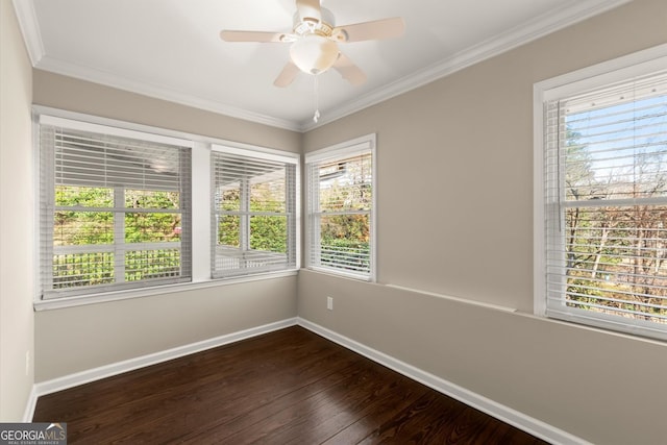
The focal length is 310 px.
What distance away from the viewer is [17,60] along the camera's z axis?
1.75 meters

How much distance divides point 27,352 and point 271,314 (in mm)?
2139

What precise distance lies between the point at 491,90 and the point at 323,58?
135 cm

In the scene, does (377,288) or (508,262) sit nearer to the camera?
(508,262)

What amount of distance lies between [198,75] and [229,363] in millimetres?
2624

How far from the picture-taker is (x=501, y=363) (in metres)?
2.09

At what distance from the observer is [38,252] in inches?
93.3

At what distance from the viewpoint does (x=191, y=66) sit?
2496 millimetres

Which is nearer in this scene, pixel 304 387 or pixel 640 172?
pixel 640 172

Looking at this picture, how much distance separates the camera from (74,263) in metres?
2.54

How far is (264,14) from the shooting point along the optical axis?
6.16 feet

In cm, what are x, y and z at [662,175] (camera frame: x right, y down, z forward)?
(172, -25, 160)

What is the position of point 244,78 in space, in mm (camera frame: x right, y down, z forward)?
(-790, -1275, 2715)

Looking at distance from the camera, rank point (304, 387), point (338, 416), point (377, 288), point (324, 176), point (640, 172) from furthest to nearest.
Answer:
point (324, 176) > point (377, 288) > point (304, 387) > point (338, 416) > point (640, 172)

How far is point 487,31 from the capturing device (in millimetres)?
2061

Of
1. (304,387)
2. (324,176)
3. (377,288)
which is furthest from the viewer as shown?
(324,176)

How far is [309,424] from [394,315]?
1.16 meters

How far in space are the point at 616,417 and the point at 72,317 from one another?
3.77 meters

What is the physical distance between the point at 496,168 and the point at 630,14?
3.31 ft

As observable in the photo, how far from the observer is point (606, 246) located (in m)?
1.79

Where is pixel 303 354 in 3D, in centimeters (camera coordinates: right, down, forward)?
(-30, 133, 308)

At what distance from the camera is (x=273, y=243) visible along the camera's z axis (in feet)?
12.6

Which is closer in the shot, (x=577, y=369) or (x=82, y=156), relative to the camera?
(x=577, y=369)
